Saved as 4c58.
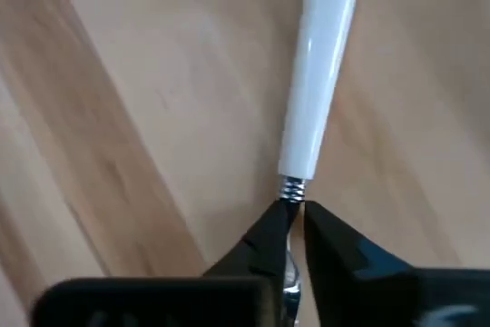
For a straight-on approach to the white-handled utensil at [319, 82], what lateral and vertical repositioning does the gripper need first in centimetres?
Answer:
0.5 centimeters right and 4.8 centimeters up
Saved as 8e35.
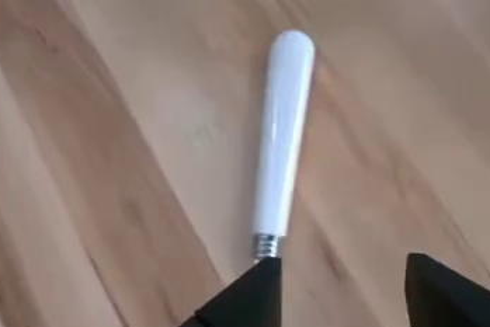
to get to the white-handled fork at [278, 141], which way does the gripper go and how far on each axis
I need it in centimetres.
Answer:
2.0 centimeters left, 1.2 centimeters up and 8.5 centimeters forward
